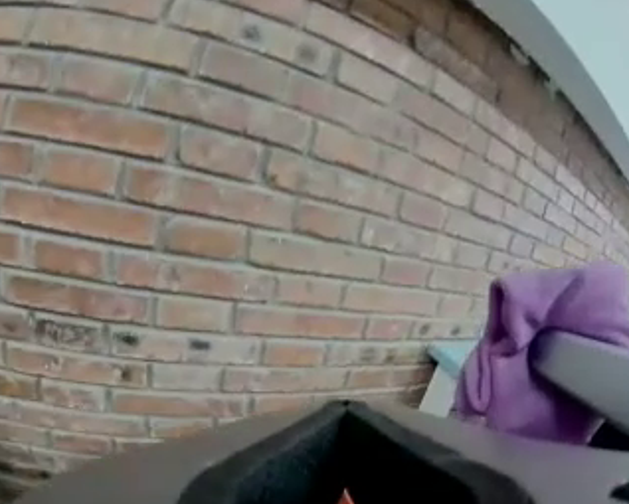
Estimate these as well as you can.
is the camera less than 400 mm away from the spot at (453, 299)
Return JSON. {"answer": false}
Which is farther away in this picture, the spot at (360, 370) or the spot at (113, 119)? Return JSON. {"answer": "spot at (360, 370)"}
What's the as-the-crow-flies distance from the spot at (453, 299) to the spot at (113, 119) (millimetres)? Return JSON. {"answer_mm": 692}
does the spot at (222, 135) sit further than 800 mm away from the lens
Return JSON. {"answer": false}
Find the distance between the spot at (149, 192) and the camera. Give it in millimetres. Return JSON. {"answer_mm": 369}
Estimate the camera's range to the spot at (293, 190). Give it in millimetres. Return JSON. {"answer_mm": 435}
the camera and the spot at (552, 72) more than 250 mm apart? Return JSON. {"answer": true}
distance from the spot at (149, 192) to the spot at (222, 135) (millimetres)? Return JSON. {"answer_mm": 122}
